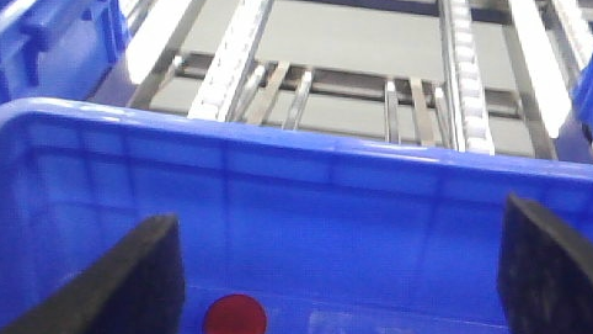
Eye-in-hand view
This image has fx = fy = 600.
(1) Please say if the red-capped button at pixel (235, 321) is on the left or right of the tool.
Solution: left
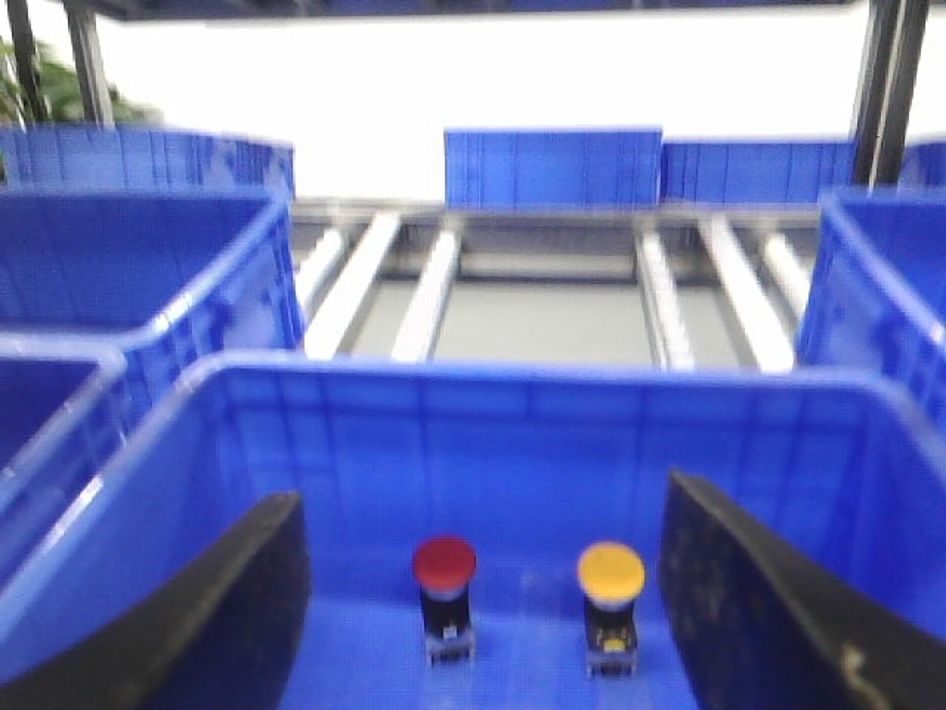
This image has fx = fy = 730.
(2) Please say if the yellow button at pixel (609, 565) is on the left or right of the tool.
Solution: right
